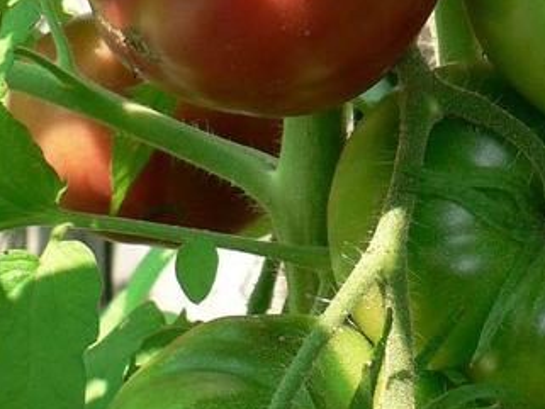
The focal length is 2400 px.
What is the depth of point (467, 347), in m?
0.456
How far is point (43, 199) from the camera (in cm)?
52.0
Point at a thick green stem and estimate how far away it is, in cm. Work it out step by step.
Position in the image: (306, 199)
Opposite edges: (299, 311), (313, 116)
Apparent size = √((313 − 299)² + (311 − 116)²) = 196 px
Actual size ≈ 4.1 cm
Depth = focal length × actual size ÷ apparent size = 2400 × 4.1 ÷ 196 = 50.2 cm
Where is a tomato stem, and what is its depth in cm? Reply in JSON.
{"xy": [280, 394], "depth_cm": 39.8}
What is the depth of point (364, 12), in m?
0.419
